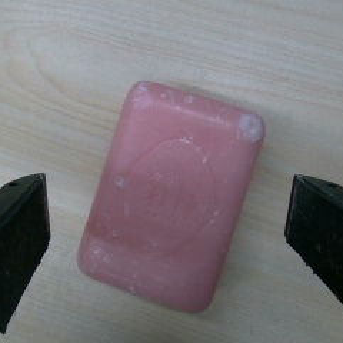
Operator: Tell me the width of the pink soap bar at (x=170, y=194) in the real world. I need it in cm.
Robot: Approx. 5.0cm
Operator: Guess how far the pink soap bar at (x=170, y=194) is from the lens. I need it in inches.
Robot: Approx. 4.3in
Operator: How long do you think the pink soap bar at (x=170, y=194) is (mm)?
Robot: Approx. 75mm
